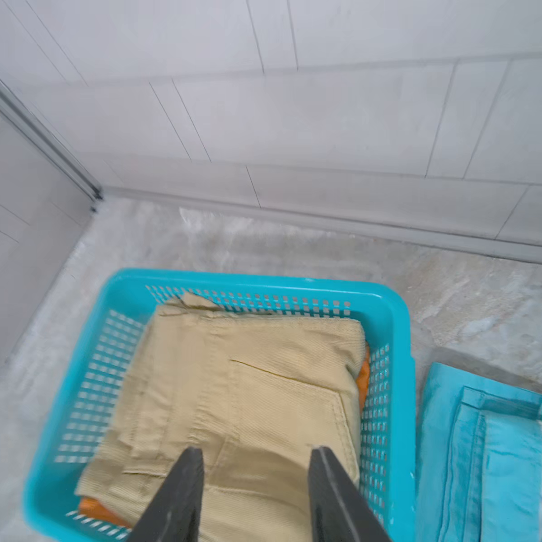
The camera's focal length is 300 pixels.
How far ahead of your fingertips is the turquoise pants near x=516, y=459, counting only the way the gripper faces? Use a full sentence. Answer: Measured along the approach axis, the fingertips are short of the turquoise pants near x=516, y=459 by 4.1 inches.
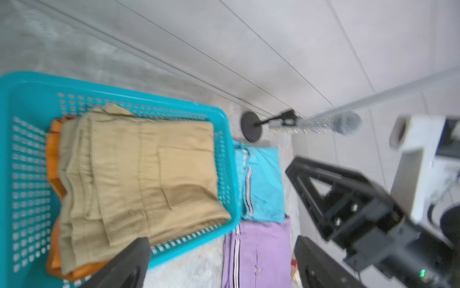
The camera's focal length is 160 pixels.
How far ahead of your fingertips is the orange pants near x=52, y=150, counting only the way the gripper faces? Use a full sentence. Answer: Measured along the approach axis, the fingertips are short of the orange pants near x=52, y=150 by 5.9 inches.
